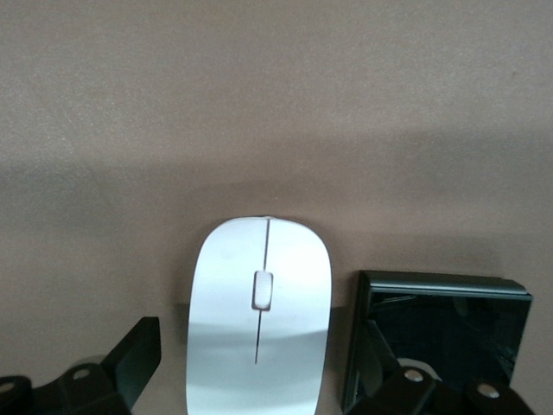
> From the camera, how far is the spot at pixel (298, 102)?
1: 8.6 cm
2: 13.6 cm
2
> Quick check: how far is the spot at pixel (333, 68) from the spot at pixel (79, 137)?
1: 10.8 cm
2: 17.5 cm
1
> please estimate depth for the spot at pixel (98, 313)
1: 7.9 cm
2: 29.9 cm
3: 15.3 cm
3
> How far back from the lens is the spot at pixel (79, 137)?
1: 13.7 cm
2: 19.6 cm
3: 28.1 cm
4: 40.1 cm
1
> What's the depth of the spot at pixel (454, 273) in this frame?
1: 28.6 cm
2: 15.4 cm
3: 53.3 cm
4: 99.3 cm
2
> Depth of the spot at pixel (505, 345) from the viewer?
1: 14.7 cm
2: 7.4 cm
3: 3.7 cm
1
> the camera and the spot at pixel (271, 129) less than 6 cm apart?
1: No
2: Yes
1
